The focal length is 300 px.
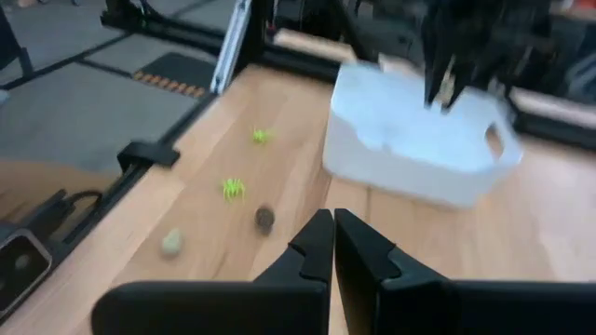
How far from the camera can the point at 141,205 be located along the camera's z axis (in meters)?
0.281

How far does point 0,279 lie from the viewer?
18.7 cm

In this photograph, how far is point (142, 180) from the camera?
0.302 metres

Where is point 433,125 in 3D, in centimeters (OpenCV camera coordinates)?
(18.2, -5.9, 40.9)

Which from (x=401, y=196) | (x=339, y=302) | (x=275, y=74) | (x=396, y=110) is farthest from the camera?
(x=275, y=74)

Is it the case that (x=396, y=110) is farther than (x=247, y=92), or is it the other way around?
(x=247, y=92)

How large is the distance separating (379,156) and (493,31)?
0.151 m

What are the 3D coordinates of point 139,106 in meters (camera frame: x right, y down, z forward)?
(-0.928, -0.359, 1.737)

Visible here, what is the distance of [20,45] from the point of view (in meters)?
2.009

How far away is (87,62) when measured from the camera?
6.556 feet

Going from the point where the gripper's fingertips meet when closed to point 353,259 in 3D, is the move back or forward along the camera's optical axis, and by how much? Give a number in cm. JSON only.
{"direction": "back", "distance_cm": 3.4}

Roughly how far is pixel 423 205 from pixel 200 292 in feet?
1.112

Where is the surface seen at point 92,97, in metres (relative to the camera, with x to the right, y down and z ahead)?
(-1.197, -0.412, 1.730)

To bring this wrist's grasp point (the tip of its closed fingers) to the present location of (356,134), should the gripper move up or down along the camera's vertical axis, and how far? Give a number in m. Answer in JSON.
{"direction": "up", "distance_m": 0.052}

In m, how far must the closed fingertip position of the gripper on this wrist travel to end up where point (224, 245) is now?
0.179

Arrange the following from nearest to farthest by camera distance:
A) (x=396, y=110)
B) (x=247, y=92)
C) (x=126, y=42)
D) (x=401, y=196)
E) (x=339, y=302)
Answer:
(x=339, y=302)
(x=401, y=196)
(x=396, y=110)
(x=247, y=92)
(x=126, y=42)

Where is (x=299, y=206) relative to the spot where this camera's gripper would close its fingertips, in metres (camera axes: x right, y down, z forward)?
(-0.011, 0.020, 0.201)

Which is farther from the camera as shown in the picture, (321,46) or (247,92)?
(321,46)

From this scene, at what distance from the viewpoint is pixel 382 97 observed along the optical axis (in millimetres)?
404

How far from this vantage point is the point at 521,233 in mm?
331

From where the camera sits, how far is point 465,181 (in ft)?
1.017

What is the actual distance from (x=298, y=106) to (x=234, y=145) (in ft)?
0.432

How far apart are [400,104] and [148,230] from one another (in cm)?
33.4

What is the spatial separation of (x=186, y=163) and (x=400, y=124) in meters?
0.284

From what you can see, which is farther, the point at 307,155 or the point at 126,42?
the point at 126,42

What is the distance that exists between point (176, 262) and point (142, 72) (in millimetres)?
2137

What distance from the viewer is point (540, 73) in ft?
7.211
